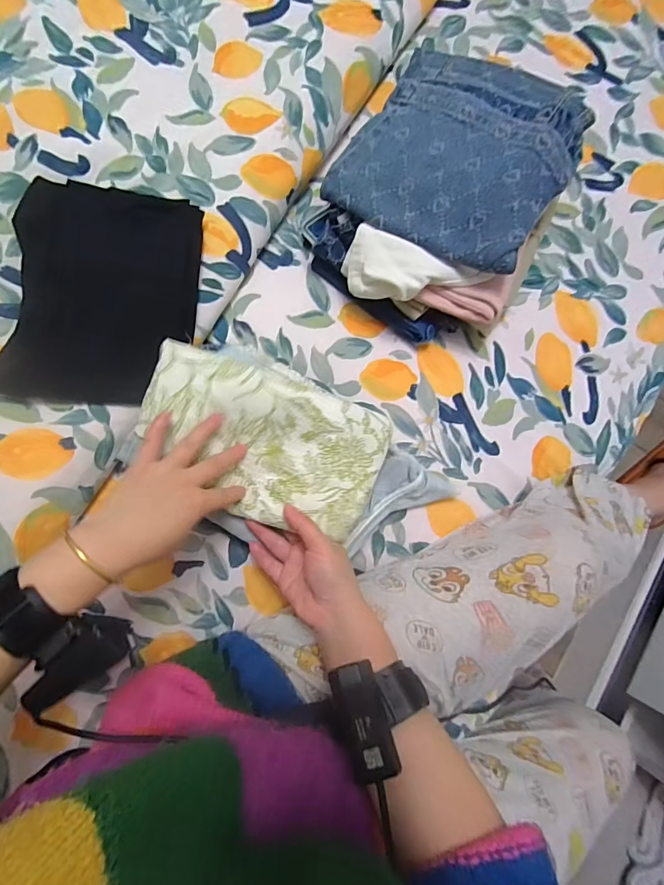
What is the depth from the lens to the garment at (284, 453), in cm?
42.7
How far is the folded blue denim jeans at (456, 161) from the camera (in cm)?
47.0
